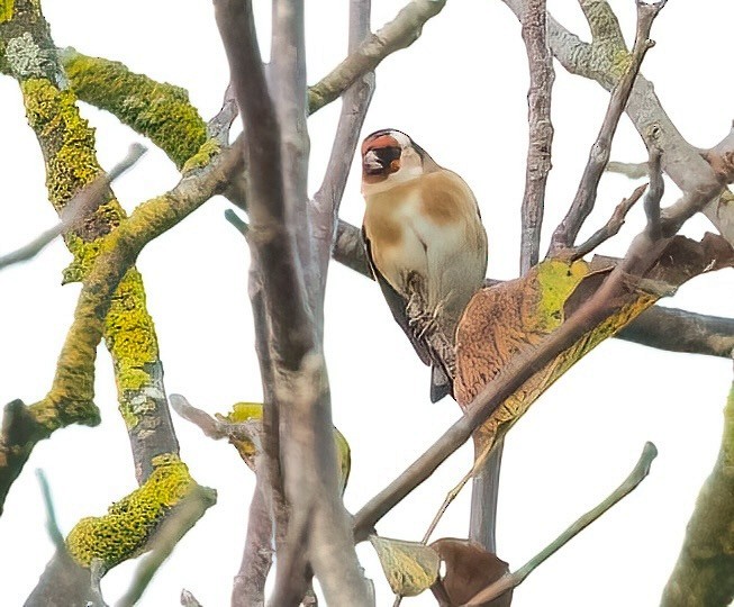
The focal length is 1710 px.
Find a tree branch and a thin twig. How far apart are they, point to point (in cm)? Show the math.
Tree branch: at (550, 350), depth ≈ 67.1 cm
Thin twig: at (570, 531), depth ≈ 70.0 cm
Gap across the image ≈ 7.6 cm
Depth gap = 70.0 - 67.1 = 2.9 cm
Straight-line distance = √(gap across the image² + depth gap²) = √(7.6² + 2.9²) = 8.1 cm
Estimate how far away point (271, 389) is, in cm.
59.8
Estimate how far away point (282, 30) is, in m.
0.588
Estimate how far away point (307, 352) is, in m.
0.592
